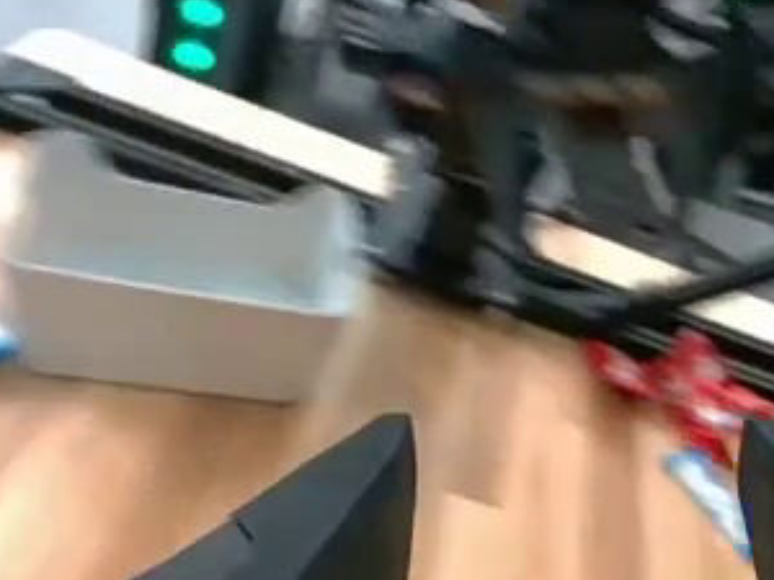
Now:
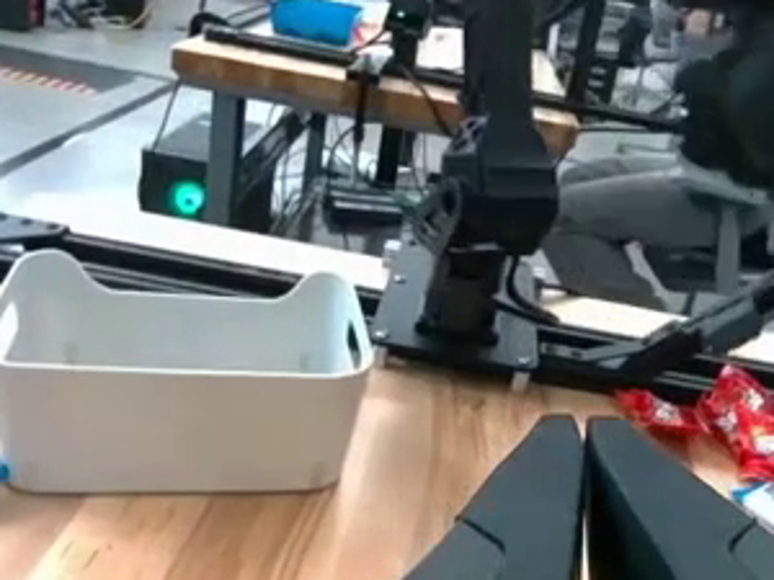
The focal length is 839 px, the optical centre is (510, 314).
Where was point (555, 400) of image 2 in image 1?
[523, 339]
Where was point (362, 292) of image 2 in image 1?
[360, 199]
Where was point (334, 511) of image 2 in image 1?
[304, 425]
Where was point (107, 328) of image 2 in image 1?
[114, 214]
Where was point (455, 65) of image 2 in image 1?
out of view
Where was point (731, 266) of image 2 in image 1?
[732, 183]
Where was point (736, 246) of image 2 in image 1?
[741, 164]
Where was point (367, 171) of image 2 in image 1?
[388, 8]
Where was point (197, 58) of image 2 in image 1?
out of view
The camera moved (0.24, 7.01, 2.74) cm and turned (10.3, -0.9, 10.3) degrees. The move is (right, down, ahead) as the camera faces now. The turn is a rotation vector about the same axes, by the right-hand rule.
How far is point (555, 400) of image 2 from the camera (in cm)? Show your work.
Match in image 1: (523, 339)
Lens distortion: small
Corrected for the turn = (523, 339) rotated by (-10.3, 0.9, -10.3) degrees = (555, 488)
Shift in y = 488 - 400 = 88 px
Pixels from centre = 488 - 314 = 174 px
Depth = (focal length * move down - pixels from centre * move ahead) / shift = (839 * 7.01 - 174 * 2.74) / 88 = (5881.39 - 476.76) / 88 = 5404.63 / 88 = 61.4 cm
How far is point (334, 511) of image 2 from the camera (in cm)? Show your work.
Match in image 1: (304, 425)
Lens distortion: small
Corrected for the turn = (304, 425) rotated by (-10.3, 0.9, -10.3) degrees = (347, 619)
Shift in y = 619 - 511 = 108 px
Pixels from centre = 619 - 314 = 305 px
Depth = (focal length * move down - pixels from centre * move ahead) / shift = (839 * 7.01 - 305 * 2.74) / 108 = (5881.39 - 835.7) / 108 = 5045.69 / 108 = 46.7 cm
